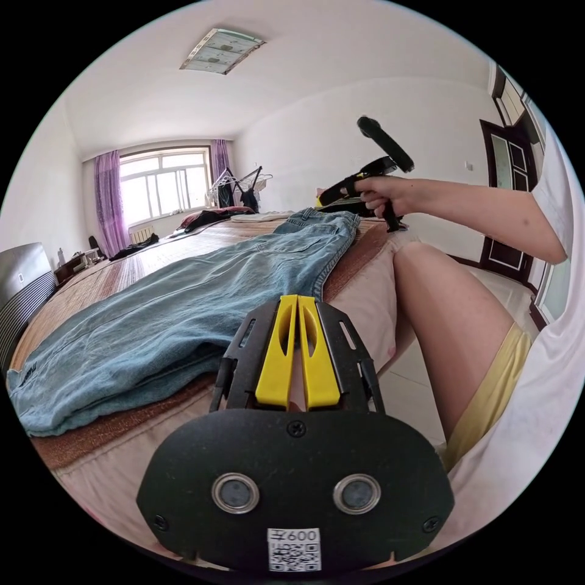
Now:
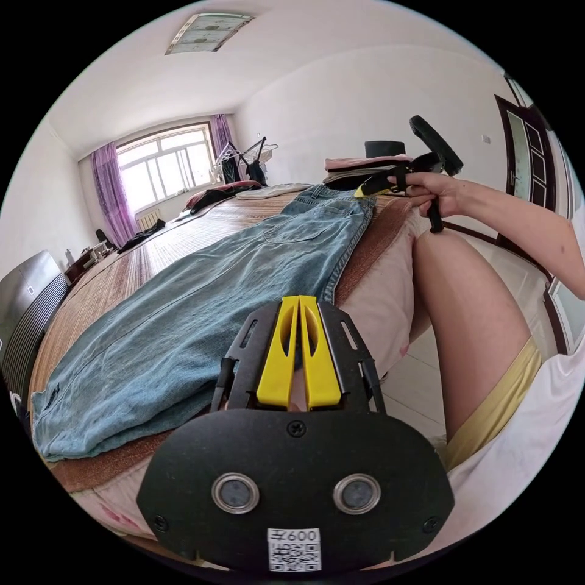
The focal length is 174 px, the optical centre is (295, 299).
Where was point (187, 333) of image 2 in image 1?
[182, 318]
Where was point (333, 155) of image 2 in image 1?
[323, 185]
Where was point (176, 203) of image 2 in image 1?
[170, 222]
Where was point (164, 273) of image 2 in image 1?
[160, 272]
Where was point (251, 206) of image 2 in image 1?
[245, 228]
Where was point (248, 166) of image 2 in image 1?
[243, 193]
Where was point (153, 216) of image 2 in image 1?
[146, 231]
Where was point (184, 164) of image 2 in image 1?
[182, 185]
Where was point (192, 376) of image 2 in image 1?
[186, 341]
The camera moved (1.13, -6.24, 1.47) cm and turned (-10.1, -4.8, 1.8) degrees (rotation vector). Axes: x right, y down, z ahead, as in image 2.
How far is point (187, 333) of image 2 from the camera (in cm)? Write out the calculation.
In image 1: (182, 318)
Lens distortion: too large to triangulate
Depth ~ 24.0 cm
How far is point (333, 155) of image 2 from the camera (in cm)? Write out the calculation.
In image 1: (323, 185)
Lens distortion: too large to triangulate
Depth ~ 228.4 cm
